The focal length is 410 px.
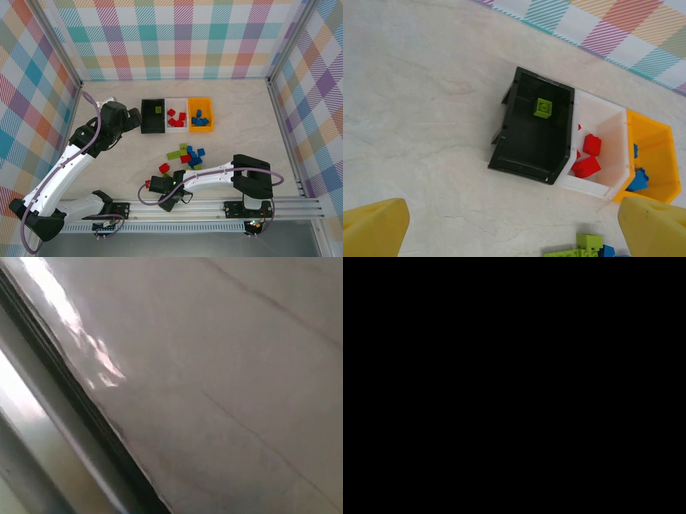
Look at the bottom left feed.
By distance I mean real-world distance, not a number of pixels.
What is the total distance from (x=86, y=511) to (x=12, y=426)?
0.082 feet

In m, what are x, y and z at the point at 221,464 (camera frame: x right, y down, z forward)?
(0.011, 0.017, 0.085)

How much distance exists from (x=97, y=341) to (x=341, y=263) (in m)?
0.048

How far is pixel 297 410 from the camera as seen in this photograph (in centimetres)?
8.1

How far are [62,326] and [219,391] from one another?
0.034m

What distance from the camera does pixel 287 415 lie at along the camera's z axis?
8.2 cm

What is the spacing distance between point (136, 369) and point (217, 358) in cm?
1.6

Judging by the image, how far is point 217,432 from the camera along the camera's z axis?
8.4 cm

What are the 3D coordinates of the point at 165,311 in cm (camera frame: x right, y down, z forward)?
(-0.1, -1.4, 8.0)

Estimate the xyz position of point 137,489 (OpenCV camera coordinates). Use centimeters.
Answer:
(-0.7, 2.3, 9.1)

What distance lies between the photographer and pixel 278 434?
0.083 metres

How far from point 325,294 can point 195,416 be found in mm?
34

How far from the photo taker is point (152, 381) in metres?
0.083

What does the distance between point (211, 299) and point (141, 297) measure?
1.3 cm

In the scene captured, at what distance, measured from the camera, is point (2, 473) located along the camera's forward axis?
0.091 metres

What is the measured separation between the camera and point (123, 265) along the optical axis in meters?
0.079

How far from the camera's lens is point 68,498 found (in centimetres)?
9.1

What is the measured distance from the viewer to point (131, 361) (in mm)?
83
